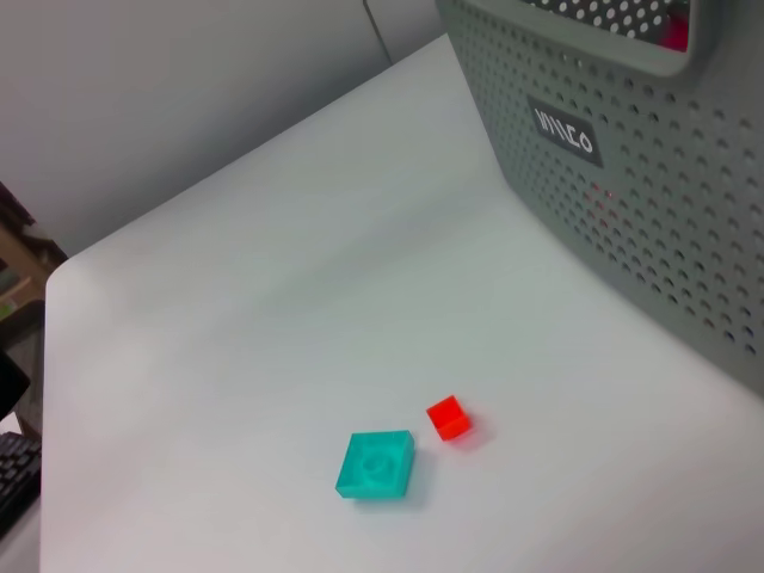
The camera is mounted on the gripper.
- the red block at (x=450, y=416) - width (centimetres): 1.6
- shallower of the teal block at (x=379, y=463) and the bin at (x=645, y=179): bin
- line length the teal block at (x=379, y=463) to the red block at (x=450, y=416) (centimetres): 4.0
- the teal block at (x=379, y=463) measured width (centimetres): 3.4
